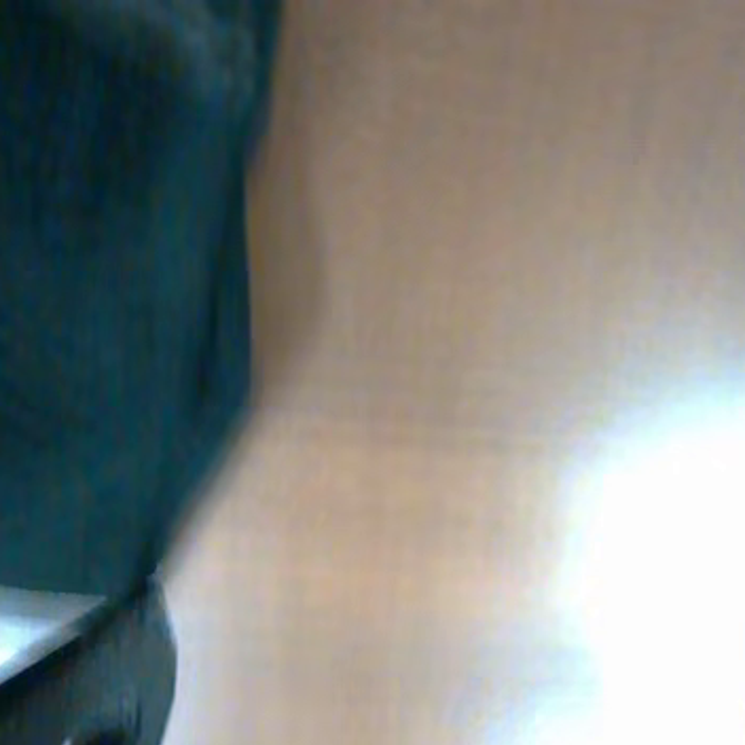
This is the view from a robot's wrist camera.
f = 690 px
### Depth reading at the garment near 5,278? Reply in plain English.
Seen from the camera, the garment near 5,278 lies at a depth of 23.9 cm.

### Tell me whether the garment near 5,278 is left or right of the end effector. Reply in plain English.
Relative to my fingers, the garment near 5,278 is on my left.

